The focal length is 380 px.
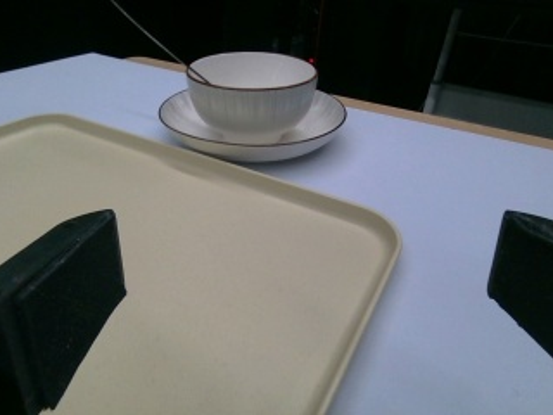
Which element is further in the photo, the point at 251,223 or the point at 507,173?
the point at 507,173

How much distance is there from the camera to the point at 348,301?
0.21 meters

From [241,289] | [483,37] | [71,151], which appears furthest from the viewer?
[483,37]

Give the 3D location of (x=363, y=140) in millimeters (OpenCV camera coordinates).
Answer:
(88, -67, 380)

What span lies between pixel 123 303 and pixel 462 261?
206mm

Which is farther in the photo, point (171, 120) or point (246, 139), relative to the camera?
point (171, 120)

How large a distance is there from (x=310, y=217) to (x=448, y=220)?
103mm

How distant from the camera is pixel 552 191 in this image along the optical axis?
0.32m

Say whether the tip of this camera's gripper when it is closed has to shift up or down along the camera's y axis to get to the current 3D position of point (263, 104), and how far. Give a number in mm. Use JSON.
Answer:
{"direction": "up", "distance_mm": 86}

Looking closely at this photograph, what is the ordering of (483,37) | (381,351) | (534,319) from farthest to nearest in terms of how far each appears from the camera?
(483,37) > (381,351) > (534,319)

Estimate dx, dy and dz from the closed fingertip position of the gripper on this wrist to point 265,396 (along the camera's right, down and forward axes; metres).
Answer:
(-0.012, 0.076, 0.050)

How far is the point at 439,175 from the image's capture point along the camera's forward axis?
0.33 meters

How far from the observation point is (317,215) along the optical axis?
0.27m

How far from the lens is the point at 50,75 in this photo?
533mm

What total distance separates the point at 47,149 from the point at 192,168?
14.4cm

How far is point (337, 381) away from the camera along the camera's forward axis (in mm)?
156

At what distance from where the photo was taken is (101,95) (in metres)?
0.47

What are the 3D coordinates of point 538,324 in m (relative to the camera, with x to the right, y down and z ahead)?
(0.056, 0.025, 0.081)

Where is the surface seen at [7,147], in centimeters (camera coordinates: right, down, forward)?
(-24.7, -5.5, 33.9)

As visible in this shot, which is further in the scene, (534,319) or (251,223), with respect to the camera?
(251,223)

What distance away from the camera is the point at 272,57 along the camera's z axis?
14.58 inches

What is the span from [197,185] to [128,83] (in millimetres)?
303

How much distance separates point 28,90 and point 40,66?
4.50 inches

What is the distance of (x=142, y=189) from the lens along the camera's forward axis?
28.9cm

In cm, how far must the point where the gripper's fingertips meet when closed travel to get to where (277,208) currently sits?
16.1

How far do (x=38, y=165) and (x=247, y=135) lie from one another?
0.18m

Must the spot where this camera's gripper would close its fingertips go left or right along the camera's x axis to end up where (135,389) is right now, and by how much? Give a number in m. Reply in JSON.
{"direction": "left", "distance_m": 0.068}
